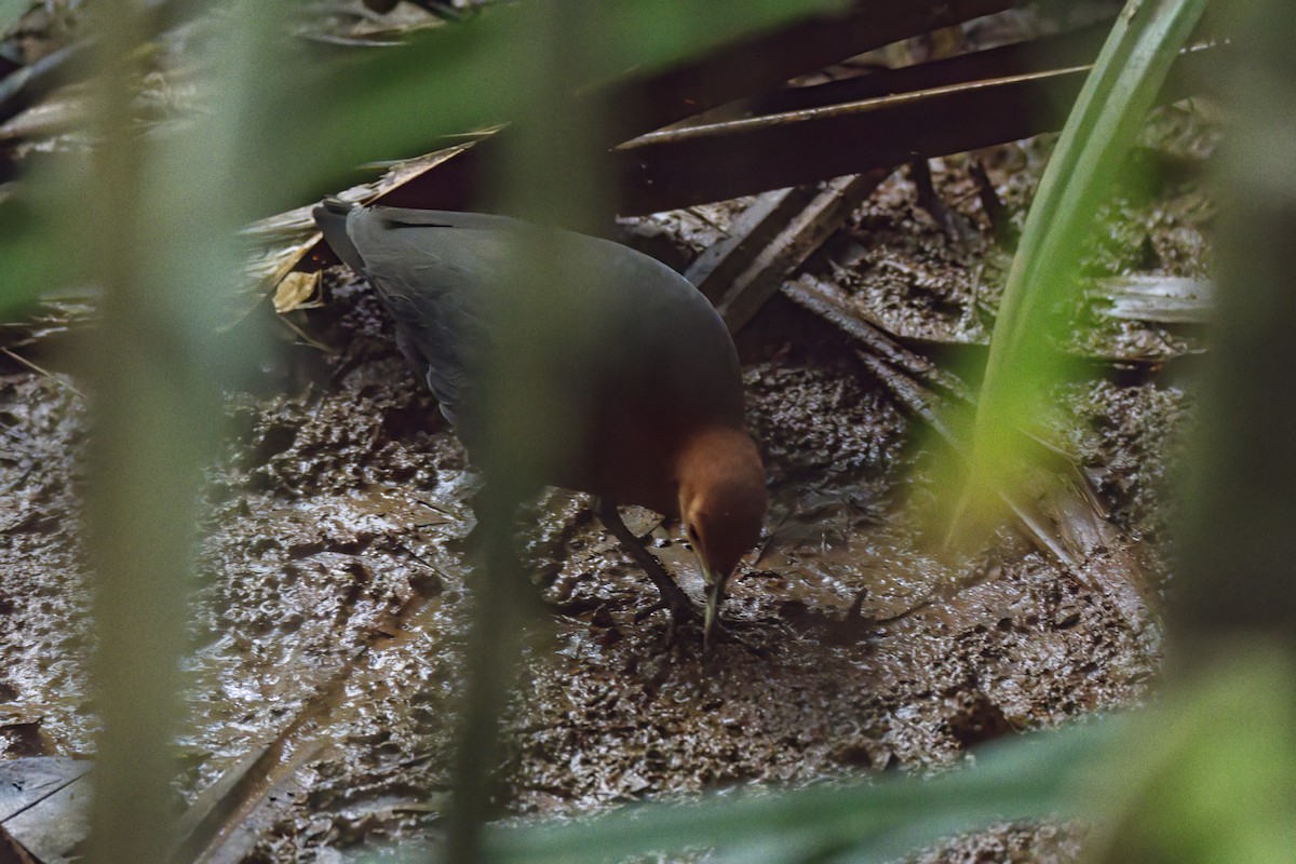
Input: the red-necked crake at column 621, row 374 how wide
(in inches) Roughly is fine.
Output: 4 inches
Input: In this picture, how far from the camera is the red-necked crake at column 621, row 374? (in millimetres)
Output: 646 millimetres
